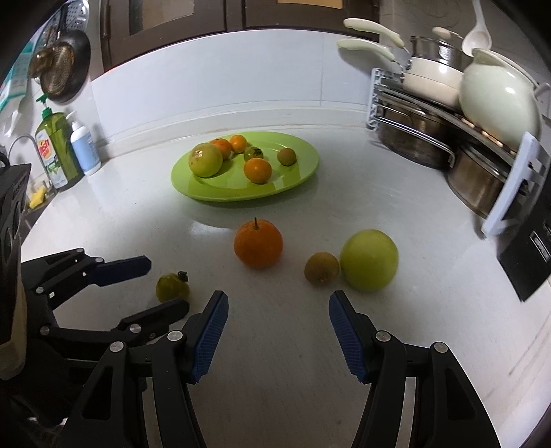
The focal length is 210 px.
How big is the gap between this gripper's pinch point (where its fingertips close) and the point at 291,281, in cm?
4.5

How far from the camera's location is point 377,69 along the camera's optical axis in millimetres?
332

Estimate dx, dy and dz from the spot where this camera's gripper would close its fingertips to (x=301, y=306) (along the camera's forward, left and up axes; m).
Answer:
(0.028, -0.016, -0.017)

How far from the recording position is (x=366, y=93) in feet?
1.35

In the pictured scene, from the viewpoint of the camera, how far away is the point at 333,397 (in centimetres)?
10.7

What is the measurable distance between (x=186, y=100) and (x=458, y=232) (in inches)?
22.96

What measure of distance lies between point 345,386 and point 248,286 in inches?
4.29

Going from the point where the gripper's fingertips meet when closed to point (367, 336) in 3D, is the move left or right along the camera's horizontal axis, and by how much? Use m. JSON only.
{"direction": "right", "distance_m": 0.035}

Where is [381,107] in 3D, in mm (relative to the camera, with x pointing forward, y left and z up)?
(342, -212, 267)

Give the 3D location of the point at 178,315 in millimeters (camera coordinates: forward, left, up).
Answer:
(129, 69, -54)

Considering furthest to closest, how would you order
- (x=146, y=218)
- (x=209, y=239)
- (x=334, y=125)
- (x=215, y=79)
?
(x=334, y=125) → (x=215, y=79) → (x=146, y=218) → (x=209, y=239)

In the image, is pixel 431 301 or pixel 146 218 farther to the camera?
pixel 146 218

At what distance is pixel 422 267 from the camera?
176 mm

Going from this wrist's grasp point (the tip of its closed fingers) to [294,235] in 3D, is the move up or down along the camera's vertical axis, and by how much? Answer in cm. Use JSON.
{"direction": "up", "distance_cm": 3.8}

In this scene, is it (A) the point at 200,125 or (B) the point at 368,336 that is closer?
(B) the point at 368,336

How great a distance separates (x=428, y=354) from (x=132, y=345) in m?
0.14

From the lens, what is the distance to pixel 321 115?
0.44m

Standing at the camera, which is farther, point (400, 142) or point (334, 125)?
point (334, 125)

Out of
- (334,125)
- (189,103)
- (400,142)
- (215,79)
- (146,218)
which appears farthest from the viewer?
(334,125)

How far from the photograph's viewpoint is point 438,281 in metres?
0.16

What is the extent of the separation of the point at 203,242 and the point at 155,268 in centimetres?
5.6

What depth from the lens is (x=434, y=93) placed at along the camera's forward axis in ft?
0.77

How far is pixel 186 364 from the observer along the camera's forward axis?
2.40 inches

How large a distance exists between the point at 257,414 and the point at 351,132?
1.700ft

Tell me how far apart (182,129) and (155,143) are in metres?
0.08

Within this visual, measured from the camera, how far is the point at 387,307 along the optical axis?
15.1 cm

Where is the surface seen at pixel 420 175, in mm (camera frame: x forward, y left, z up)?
(304, -252, 109)
